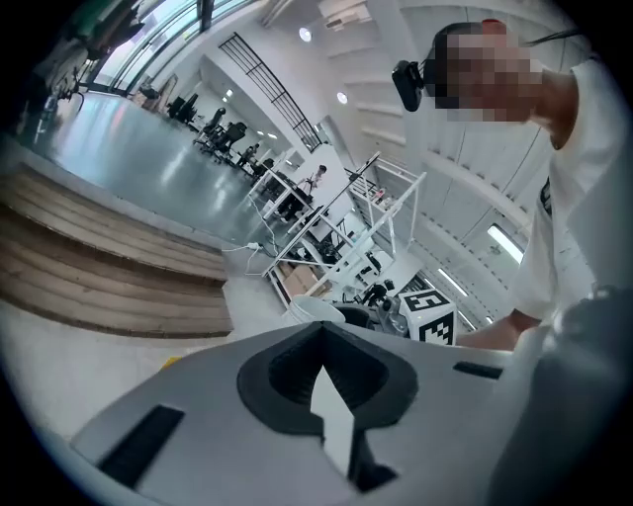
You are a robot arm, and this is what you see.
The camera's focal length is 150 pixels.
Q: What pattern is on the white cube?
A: It has a blocky black-and-white marker pattern.
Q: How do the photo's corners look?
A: The corners are dark, as in a round fisheye view.
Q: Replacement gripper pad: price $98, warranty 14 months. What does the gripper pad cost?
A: The gripper pad costs $98.
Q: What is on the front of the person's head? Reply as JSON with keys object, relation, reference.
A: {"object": "black device", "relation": "on", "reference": "front of the person's head"}
Q: need distance the point at column 222, row 266 to the spot located at column 315, row 308
Use m. Roughly is fine.
A: 1.1
Q: The point at column 316, row 229 vs the point at column 270, row 293: is the first one farther from the camera?
A: Yes.
Q: What's the depth of the point at column 284, row 221 in this frame in m? Roughly is fine.
A: 3.8
Q: Determine whether the spot located at column 315, row 308 is positioned at a distance of less than 0.094 m from the camera.
A: No.
